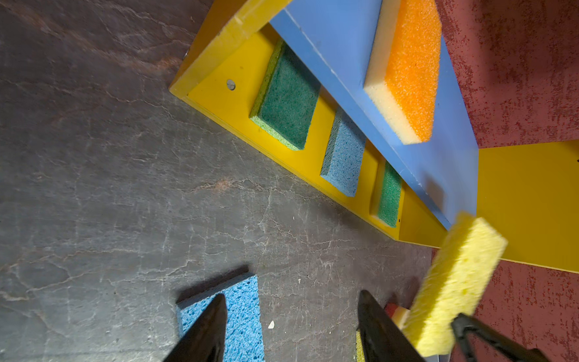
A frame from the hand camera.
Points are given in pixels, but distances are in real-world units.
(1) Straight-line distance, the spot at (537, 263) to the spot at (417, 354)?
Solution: Estimated: 45.1 centimetres.
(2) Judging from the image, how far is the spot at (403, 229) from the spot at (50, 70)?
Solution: About 56.4 centimetres, straight-line.
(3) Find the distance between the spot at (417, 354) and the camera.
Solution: 6.3 centimetres or so.
